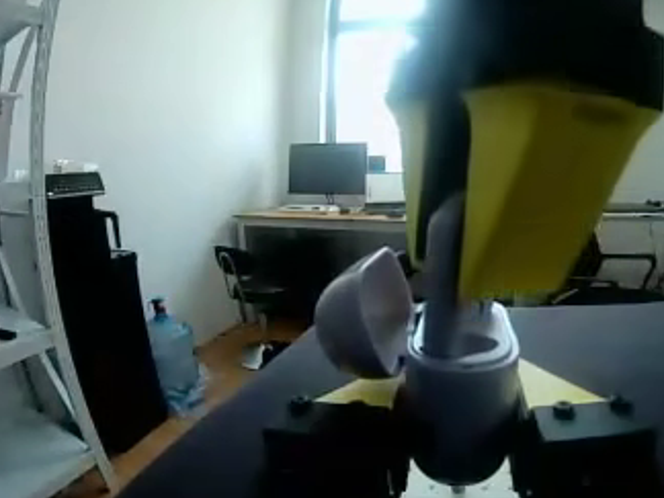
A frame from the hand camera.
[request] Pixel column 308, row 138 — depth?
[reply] roughly 304.0cm
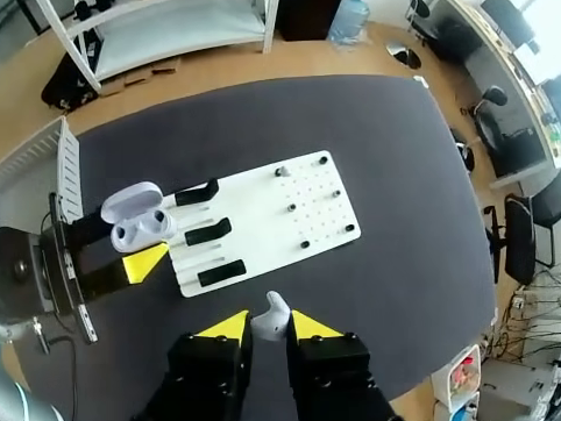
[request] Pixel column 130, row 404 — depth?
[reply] roughly 26.9cm
